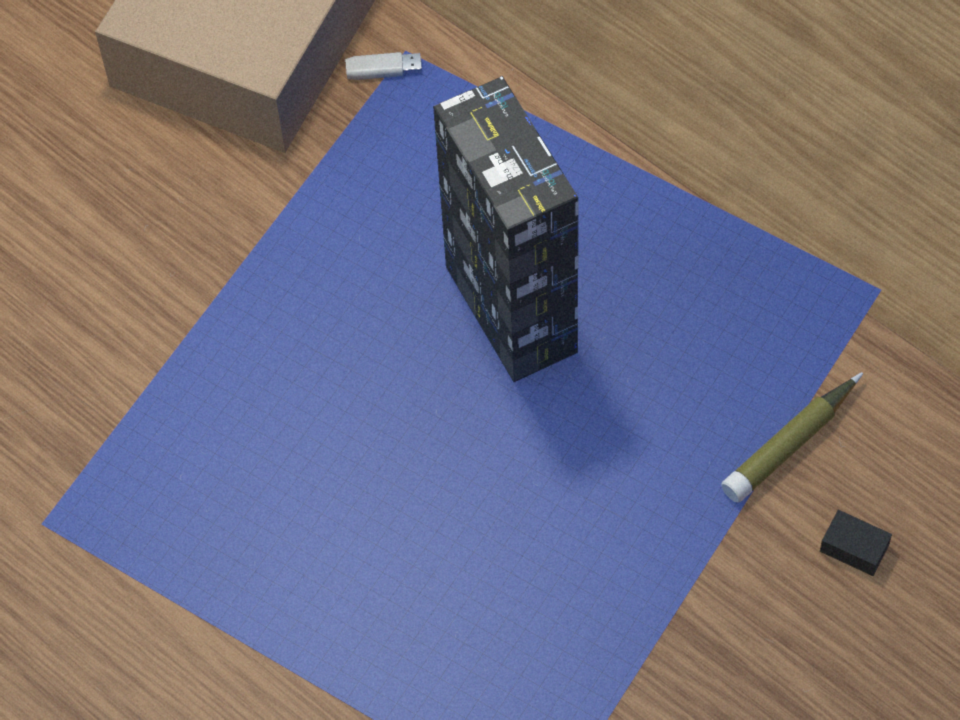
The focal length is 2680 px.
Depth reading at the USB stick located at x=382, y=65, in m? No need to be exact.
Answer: It's roughly 1.7 m from the lens.
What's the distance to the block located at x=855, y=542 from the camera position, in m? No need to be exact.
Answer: Estimated at 1.5 m.
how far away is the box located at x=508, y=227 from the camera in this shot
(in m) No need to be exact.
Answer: That's 1.5 m.
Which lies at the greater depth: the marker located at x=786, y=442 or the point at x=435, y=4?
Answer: The point at x=435, y=4 lies farther out.
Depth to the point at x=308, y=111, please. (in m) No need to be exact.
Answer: It's about 1.7 m away.
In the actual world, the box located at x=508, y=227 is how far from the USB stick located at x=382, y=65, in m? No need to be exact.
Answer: Approximately 0.3 m.
